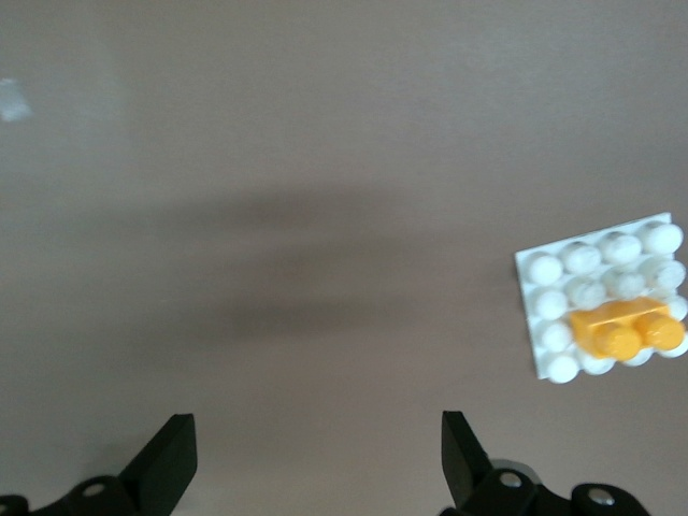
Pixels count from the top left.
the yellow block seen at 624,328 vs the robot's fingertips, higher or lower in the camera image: higher
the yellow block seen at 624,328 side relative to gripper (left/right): right
